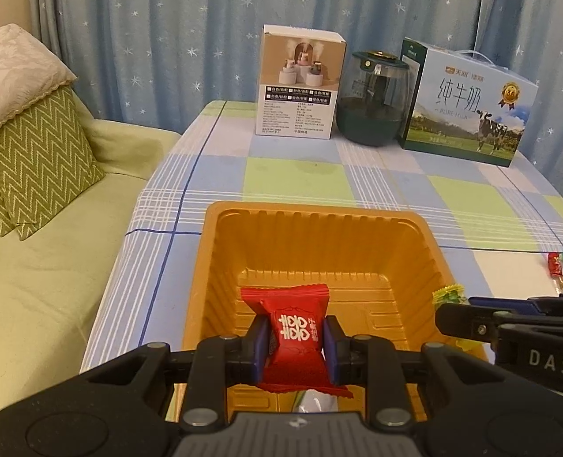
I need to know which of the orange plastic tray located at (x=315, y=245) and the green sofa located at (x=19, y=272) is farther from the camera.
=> the green sofa
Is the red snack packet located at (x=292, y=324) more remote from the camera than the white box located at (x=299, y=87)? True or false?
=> false
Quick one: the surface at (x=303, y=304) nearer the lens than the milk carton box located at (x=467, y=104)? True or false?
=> true
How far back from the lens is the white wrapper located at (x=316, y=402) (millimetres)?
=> approx. 204 millimetres
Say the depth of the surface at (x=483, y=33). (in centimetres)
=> approx. 57.7 centimetres
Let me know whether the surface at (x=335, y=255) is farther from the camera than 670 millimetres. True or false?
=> false
